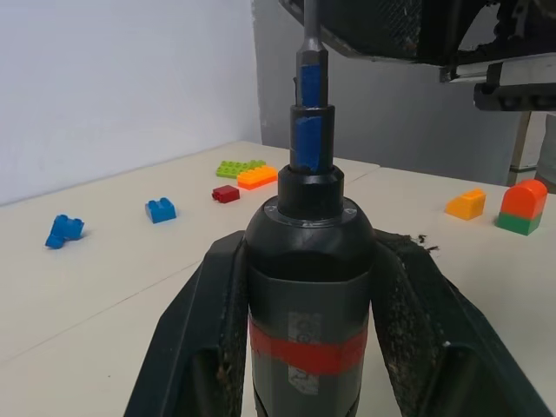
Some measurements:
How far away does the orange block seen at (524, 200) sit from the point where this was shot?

37.0 centimetres.

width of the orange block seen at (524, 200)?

4.2 centimetres.

